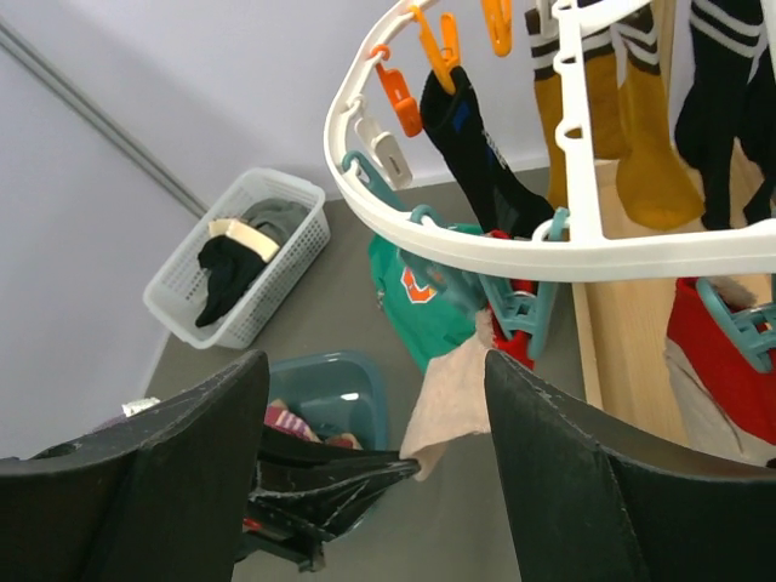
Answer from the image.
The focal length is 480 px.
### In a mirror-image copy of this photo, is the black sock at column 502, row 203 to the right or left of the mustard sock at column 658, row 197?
Right.

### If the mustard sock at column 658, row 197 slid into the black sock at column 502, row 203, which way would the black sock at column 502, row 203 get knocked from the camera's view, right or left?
Left.

